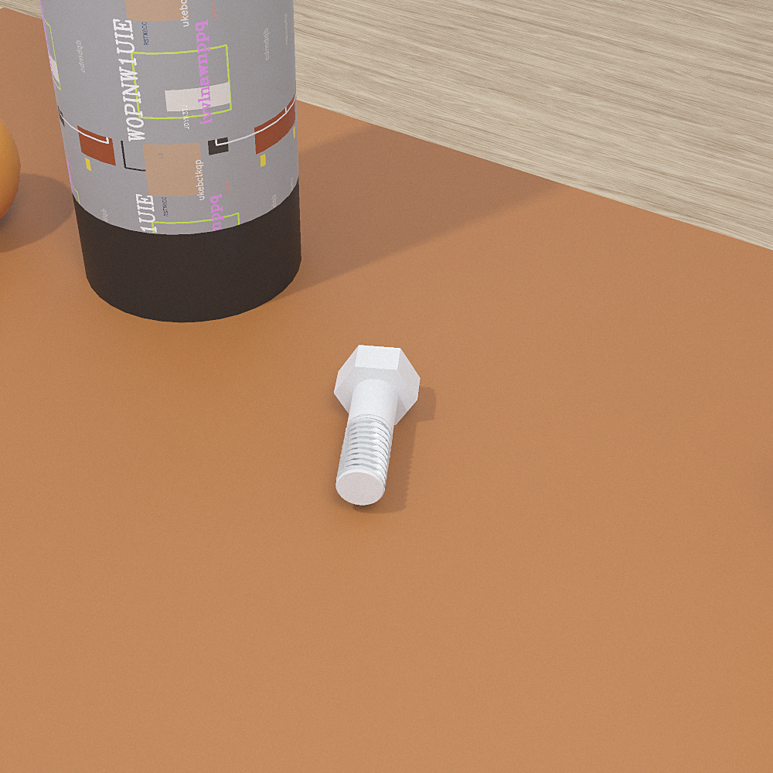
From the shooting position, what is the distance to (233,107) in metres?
0.42

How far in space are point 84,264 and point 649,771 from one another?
0.958 ft

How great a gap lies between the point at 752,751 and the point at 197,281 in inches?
9.98

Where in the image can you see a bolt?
[372, 416]

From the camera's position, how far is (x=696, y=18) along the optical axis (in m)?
2.50

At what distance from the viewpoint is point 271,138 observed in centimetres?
44.2

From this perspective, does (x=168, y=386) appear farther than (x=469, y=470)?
Yes

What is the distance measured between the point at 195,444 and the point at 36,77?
296 mm

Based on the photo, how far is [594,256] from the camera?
51.1 cm

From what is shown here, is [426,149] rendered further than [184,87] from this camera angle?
Yes

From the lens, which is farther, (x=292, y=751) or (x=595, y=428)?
(x=595, y=428)

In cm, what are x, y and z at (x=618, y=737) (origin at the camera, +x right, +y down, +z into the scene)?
(6.3, 9.5, 33.3)

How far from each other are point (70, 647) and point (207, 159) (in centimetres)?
17.4

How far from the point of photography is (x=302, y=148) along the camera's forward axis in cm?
57.6

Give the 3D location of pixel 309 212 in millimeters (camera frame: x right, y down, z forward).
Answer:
(-33, -76, 534)

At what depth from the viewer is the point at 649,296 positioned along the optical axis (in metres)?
0.49

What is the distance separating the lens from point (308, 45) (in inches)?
93.37

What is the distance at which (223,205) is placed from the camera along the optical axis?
44.3 centimetres
